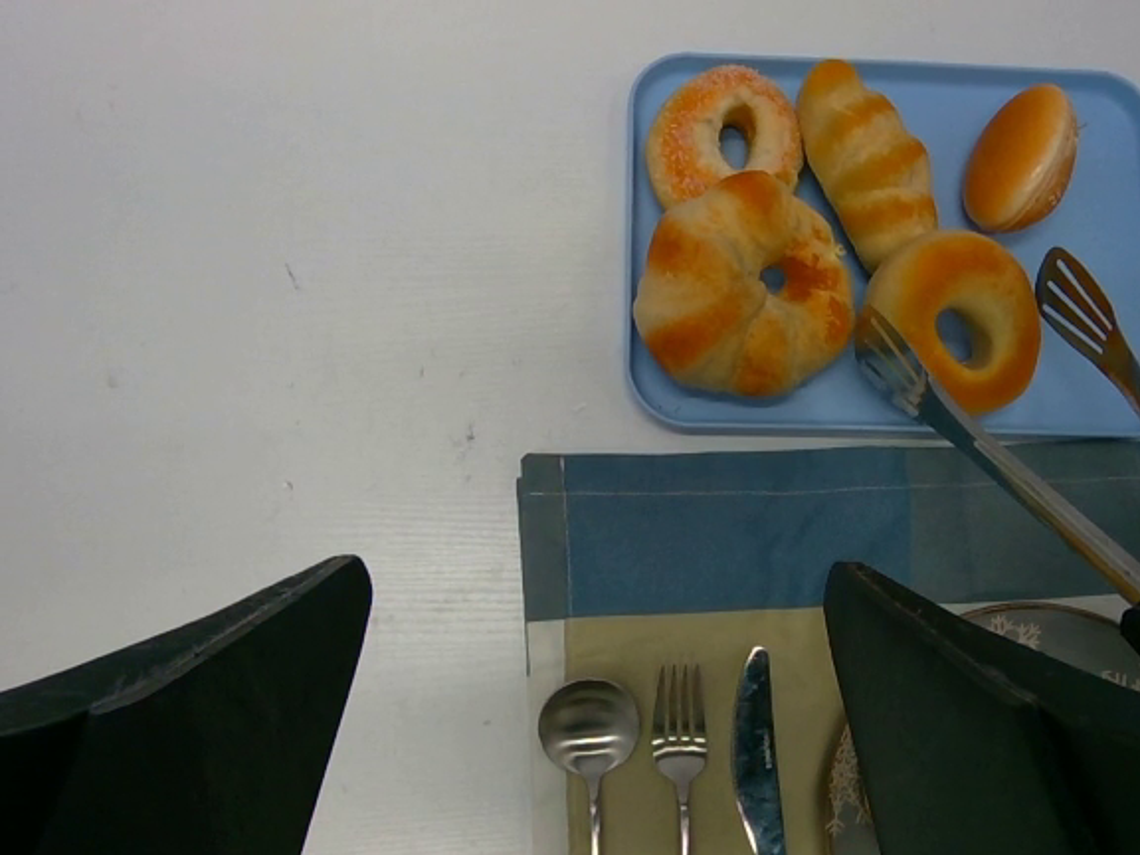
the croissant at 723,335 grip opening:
11.2cm
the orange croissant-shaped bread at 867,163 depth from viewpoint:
39.5cm
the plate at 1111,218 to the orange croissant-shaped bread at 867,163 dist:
16.2cm
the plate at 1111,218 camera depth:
44.1cm
